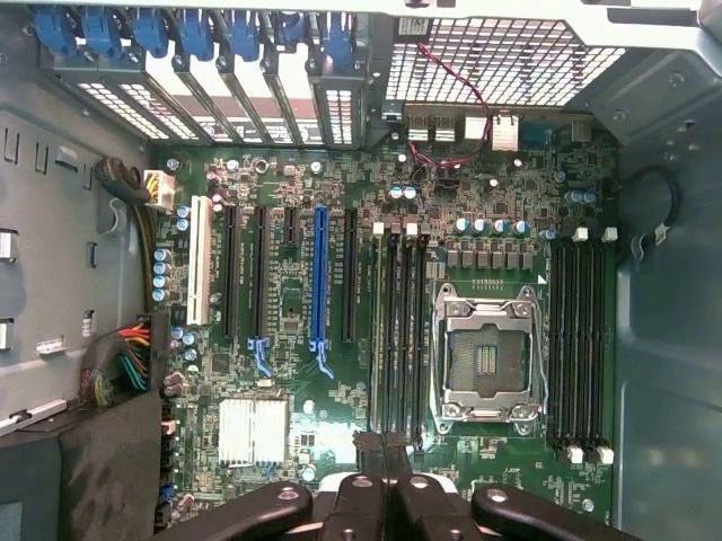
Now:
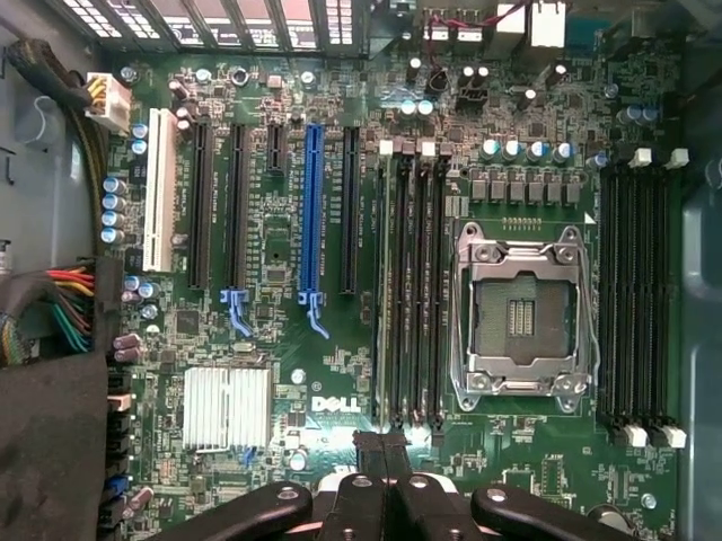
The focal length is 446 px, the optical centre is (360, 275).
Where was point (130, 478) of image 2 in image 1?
[175, 487]
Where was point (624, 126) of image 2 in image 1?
[570, 205]
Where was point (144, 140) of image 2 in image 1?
[187, 219]
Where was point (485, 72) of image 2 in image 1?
[457, 166]
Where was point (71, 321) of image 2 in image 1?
[135, 367]
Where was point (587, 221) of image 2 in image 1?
[539, 281]
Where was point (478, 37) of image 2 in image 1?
[452, 138]
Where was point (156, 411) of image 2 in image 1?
[196, 434]
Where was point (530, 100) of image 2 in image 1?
[494, 186]
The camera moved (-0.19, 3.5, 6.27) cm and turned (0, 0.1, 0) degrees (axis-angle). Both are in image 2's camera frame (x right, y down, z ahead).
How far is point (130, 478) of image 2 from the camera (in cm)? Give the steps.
In image 1: (175, 487)
Lens distortion: small
With the camera's turn undone = (175, 487) rotated by (0, -0.1, 0) degrees = (174, 487)
Shift in x = 174 - 130 = 44 px
Pixels from centre = 174 - 360 = -186 px
Depth = (focal length * move right - pixels from centre * move ahead) / shift = (446 * (-0.19) - (-186) * 6.27) / 44 = (-84.74 - (-1166.22)) / 44 = 1081.48 / 44 = 24.6 cm
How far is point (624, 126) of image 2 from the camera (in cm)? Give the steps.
In image 1: (570, 205)
Lens distortion: small
With the camera's turn undone = (570, 205) rotated by (0, -0.1, 0) degrees = (569, 205)
Shift in y = 205 - 126 = 79 px
Pixels from centre = 205 - 275 = -70 px
Depth = (focal length * move down - pixels from centre * move ahead) / shift = (446 * 3.5 - (-70) * 6.27) / 79 = (1561 - (-438.9)) / 79 = 1999.9 / 79 = 25.3 cm
